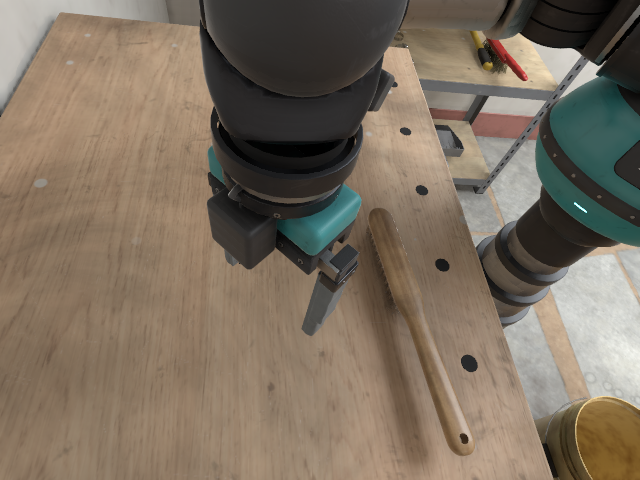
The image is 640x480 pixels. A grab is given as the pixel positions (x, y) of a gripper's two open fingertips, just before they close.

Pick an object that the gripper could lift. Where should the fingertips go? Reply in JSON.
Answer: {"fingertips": [[376, 322], [432, 317]]}

